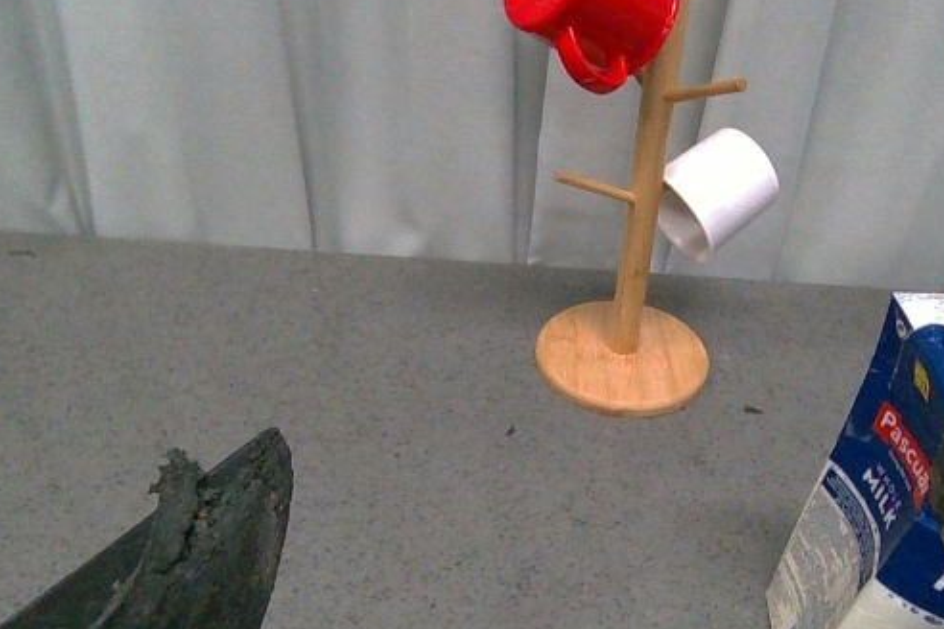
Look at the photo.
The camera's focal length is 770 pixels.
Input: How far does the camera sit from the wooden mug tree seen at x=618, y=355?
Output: Its depth is about 58 cm.
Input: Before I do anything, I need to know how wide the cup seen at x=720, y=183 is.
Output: roughly 9 cm
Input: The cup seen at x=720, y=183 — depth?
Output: Roughly 50 cm from the viewpoint.
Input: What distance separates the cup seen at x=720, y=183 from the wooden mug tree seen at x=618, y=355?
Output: About 15 cm.
